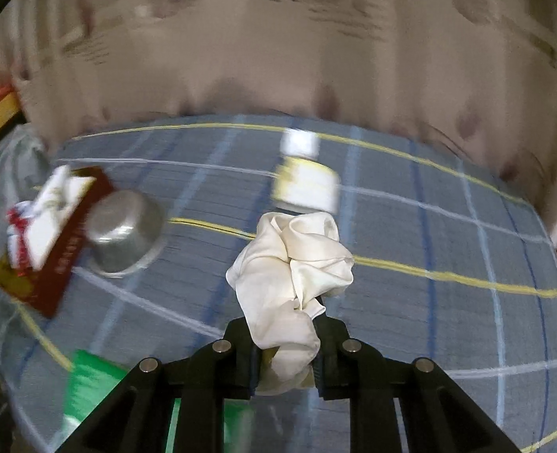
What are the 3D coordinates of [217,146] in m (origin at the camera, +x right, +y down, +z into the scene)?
(-0.102, -0.135, 0.383)

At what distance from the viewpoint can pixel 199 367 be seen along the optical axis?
0.066m

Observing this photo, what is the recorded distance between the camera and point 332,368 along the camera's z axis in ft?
0.228

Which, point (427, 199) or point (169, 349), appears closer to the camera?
point (169, 349)

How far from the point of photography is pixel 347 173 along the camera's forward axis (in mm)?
332

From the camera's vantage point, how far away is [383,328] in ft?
0.631

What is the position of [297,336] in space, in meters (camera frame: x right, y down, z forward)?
(0.007, 0.040, 0.082)

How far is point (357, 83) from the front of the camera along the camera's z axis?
0.333 m

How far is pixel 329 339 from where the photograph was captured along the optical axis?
0.269ft

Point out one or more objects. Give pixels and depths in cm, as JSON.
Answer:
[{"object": "checked bedspread", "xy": [446, 246], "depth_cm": 24.9}, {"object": "crumpled cream cloth", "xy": [292, 269], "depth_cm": 10.8}]

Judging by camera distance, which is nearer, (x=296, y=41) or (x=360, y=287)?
(x=360, y=287)

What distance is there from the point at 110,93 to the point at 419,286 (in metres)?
0.722

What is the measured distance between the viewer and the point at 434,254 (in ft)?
0.793

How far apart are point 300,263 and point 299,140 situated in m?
0.286

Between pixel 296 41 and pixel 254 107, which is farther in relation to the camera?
pixel 254 107

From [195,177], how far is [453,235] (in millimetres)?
366

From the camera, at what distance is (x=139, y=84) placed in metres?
0.405

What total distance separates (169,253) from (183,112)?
347 mm
